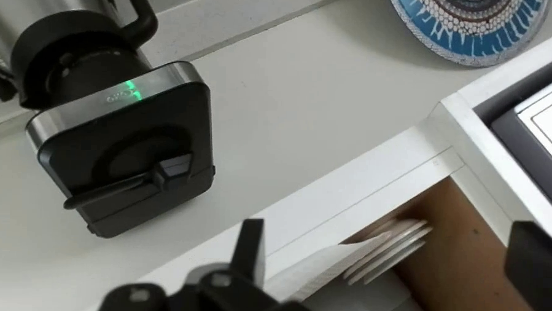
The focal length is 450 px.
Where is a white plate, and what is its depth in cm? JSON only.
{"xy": [415, 235], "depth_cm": 37.3}
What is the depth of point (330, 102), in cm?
78.4
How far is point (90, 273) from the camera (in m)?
0.623
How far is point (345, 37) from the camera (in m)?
0.840
